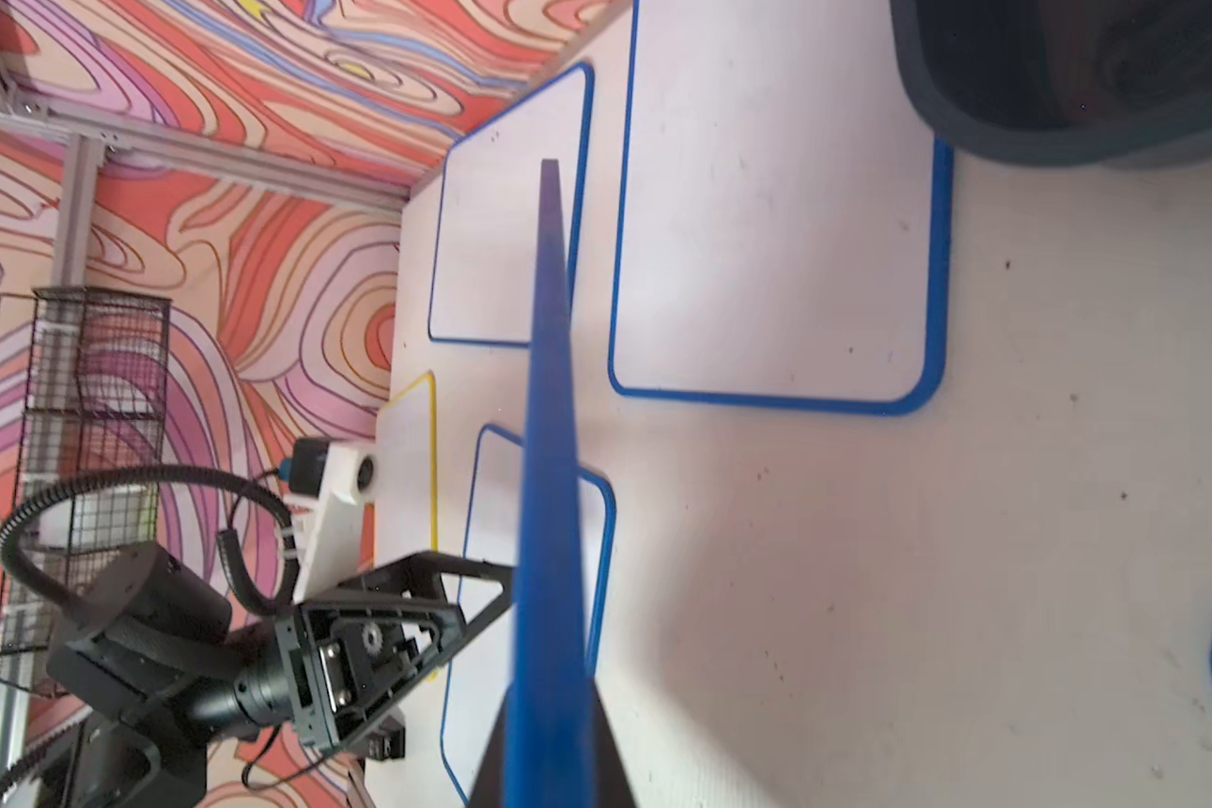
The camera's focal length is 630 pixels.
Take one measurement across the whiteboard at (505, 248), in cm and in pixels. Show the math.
Real span: about 21.5 cm
Opposite edges: (496, 344), (520, 101)
Span in pixels = sqrt((520 - 496)^2 + (344 - 101)^2) = 244 px
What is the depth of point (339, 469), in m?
0.37
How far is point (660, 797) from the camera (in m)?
0.35
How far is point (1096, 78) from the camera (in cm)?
20.2
